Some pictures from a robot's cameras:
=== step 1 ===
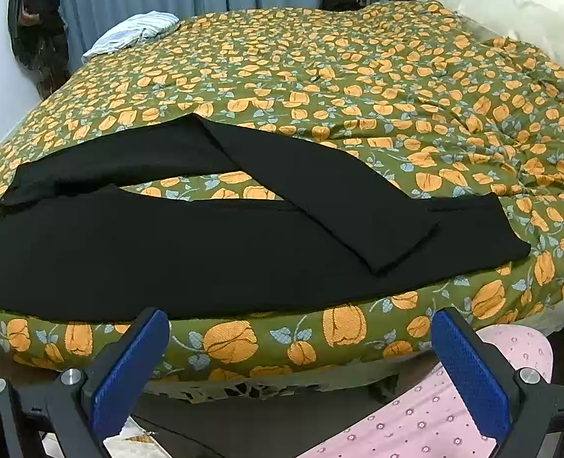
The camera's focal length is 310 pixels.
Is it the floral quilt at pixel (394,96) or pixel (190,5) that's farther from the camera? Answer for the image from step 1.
Pixel (190,5)
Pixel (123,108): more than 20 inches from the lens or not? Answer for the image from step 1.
Yes
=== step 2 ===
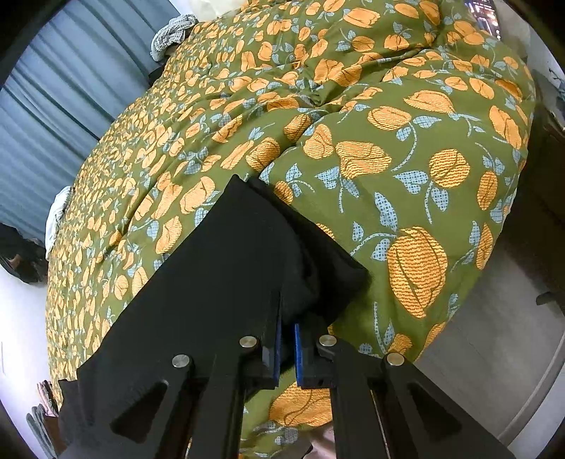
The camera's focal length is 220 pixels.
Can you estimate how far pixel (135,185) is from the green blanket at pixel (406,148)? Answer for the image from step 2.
Roughly 16.9 inches
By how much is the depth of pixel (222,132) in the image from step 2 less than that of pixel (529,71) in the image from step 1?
13.4 inches
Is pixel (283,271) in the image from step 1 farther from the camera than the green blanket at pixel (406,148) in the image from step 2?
Yes
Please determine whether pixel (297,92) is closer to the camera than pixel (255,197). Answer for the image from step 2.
No
